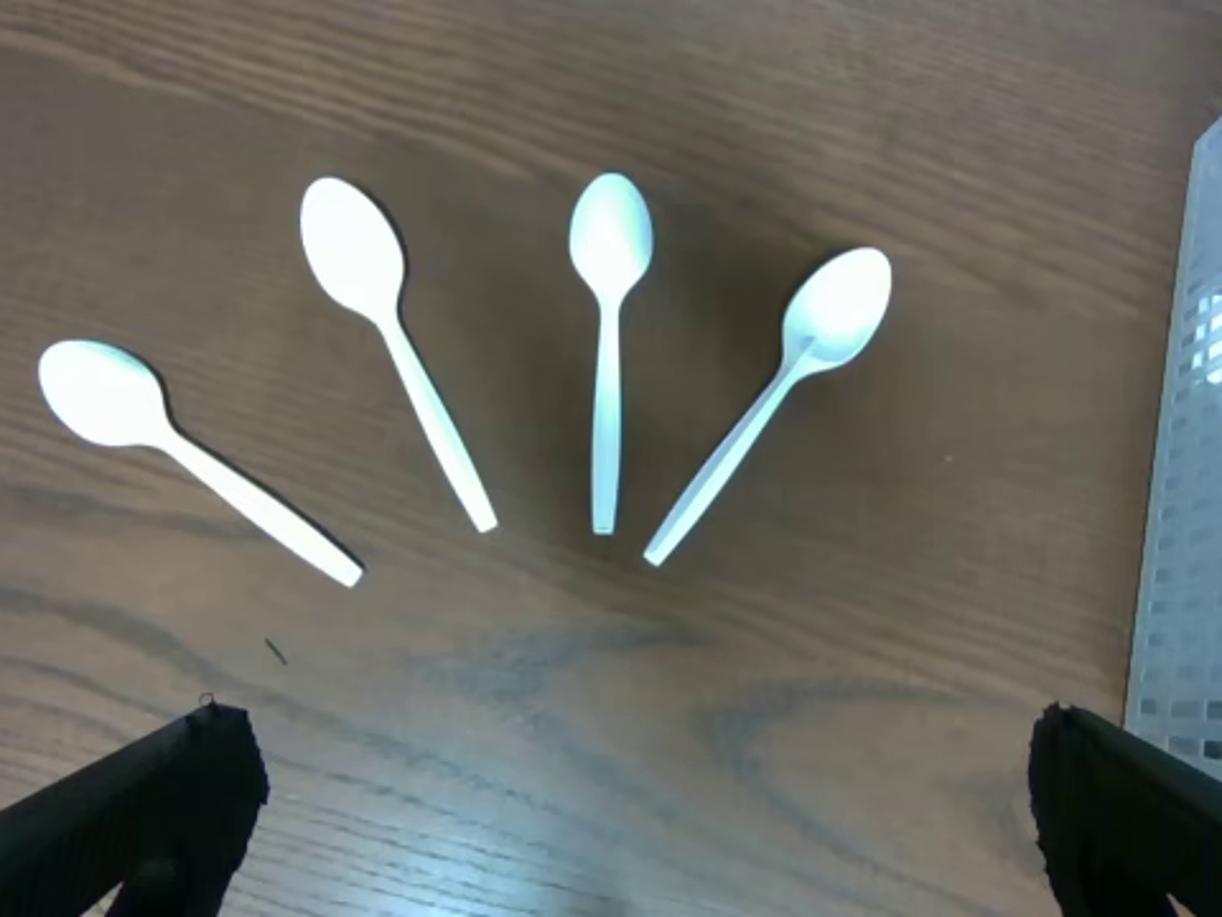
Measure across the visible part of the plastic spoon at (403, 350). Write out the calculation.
Actual size: about 16.9 cm
Opposite edges: (318, 180), (491, 526)
Size in pixels = sqrt((491 - 318)^2 + (526 - 180)^2) = 387 px
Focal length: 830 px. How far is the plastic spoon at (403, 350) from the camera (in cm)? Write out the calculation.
Distance from the camera = focal length * actual size / size in pixels = 830 * 16.9 / 387 = 36.2 cm
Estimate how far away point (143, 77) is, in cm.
38.1
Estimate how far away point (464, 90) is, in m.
0.39
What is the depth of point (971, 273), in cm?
38.2
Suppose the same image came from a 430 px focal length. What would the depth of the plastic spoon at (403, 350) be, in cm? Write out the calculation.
Distance from the camera = focal length * actual size / size in pixels = 430 * 16.9 / 387 = 18.8 cm
